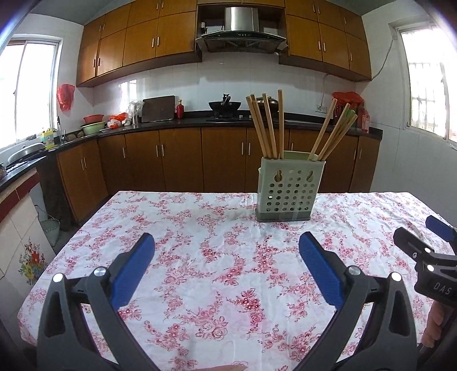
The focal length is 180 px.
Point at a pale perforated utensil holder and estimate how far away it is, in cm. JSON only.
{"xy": [289, 182], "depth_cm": 32.9}
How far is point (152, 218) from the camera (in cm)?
37.2
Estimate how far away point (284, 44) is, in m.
1.244
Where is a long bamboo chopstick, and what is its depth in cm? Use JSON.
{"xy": [260, 142], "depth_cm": 28.5}
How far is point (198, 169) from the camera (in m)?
1.533
